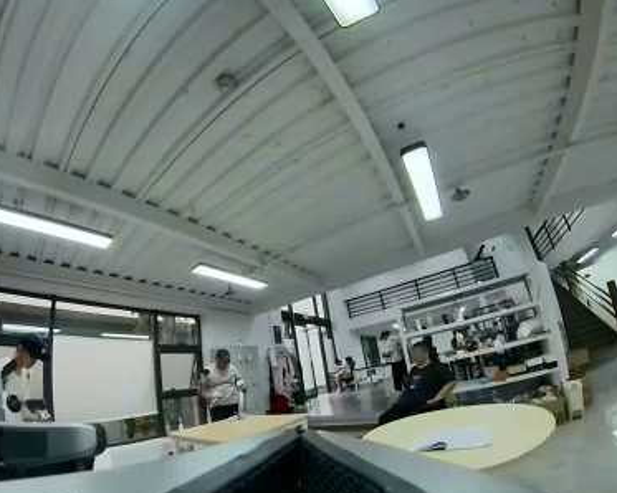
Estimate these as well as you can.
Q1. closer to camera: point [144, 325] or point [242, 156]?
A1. point [242, 156]

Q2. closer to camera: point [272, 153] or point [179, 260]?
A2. point [272, 153]

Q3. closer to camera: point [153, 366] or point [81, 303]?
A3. point [81, 303]

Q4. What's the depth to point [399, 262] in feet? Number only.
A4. 13.3

